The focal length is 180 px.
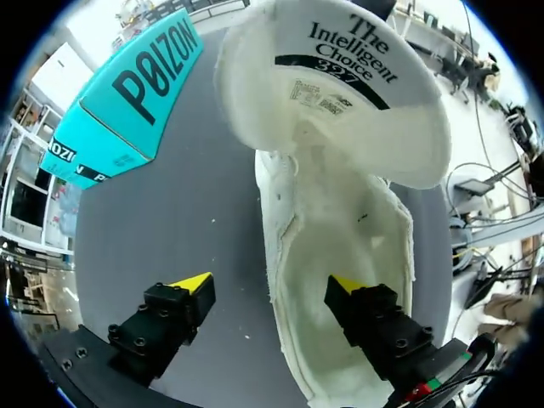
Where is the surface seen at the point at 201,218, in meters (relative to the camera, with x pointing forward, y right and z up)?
(0.185, -0.078, -0.010)

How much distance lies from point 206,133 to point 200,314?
0.217 metres

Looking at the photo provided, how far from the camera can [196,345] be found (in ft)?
0.483

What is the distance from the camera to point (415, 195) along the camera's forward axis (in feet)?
0.529

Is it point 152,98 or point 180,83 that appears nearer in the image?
point 152,98

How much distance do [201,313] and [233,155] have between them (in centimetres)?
17.0

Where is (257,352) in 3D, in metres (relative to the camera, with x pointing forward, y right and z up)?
(0.141, -0.015, -0.147)

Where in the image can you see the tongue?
(341, 93)

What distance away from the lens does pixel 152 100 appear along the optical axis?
0.194 m

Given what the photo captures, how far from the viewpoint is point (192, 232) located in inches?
7.17

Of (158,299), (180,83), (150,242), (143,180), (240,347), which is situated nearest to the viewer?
(158,299)

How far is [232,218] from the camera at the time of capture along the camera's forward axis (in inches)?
7.10

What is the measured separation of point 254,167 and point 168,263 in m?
0.149

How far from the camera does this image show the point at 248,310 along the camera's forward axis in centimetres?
15.4

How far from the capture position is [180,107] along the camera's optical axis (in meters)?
0.244

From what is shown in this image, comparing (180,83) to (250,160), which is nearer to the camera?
(250,160)

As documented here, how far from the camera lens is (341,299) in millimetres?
86
